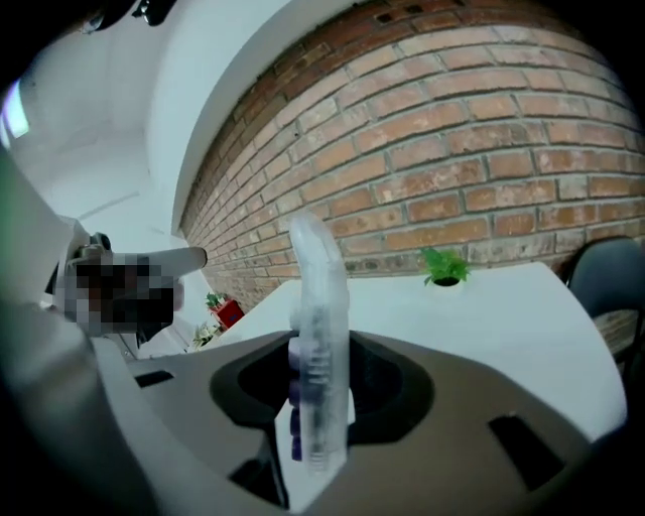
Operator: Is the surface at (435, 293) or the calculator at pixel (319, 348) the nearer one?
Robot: That would be the calculator at pixel (319, 348).
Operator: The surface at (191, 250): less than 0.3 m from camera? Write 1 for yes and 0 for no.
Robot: 1
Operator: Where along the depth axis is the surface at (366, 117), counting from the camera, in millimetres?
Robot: 244 mm.
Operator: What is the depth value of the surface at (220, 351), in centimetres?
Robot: 6.1 cm.
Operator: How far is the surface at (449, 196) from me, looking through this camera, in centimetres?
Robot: 23.3 cm or so.
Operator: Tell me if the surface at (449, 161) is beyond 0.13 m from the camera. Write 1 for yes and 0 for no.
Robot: 1
